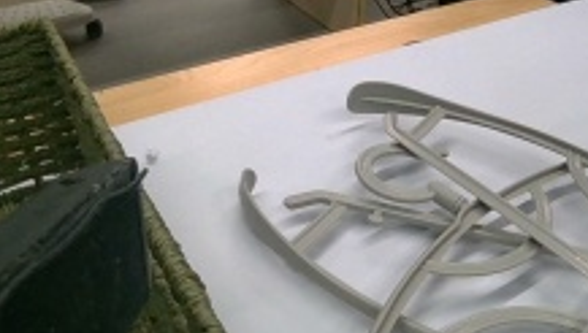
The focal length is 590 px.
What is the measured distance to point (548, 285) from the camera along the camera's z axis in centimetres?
33.8

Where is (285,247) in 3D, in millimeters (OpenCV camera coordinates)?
(-4, 48, 352)

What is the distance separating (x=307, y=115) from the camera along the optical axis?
483mm

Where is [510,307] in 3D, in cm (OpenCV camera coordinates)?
(12.0, 7.8, 31.8)

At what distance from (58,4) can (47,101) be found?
5.415 feet

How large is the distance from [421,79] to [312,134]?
133 millimetres

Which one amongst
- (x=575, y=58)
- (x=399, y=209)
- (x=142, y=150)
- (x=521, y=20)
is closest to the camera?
(x=399, y=209)

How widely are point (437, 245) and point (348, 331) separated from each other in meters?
0.077

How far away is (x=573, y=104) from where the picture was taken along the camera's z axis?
0.497 m

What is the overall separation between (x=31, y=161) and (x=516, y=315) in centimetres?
31.2

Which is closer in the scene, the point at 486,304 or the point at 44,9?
the point at 486,304

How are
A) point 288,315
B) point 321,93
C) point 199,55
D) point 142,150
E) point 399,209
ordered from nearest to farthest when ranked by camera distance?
point 288,315 → point 399,209 → point 142,150 → point 321,93 → point 199,55

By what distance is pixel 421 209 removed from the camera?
0.378 metres

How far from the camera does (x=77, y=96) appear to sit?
0.295 meters

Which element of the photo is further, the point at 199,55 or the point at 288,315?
the point at 199,55

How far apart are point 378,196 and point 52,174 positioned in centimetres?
21.8

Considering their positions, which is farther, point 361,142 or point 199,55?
point 199,55

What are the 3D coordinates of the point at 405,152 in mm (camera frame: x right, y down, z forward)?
(83, -10, 430)

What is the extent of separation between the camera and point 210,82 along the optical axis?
55.7 centimetres

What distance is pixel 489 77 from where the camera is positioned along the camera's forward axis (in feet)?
1.754

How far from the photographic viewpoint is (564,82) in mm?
525

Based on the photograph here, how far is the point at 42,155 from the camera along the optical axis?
39.7cm

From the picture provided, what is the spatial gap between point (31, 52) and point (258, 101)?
0.621ft
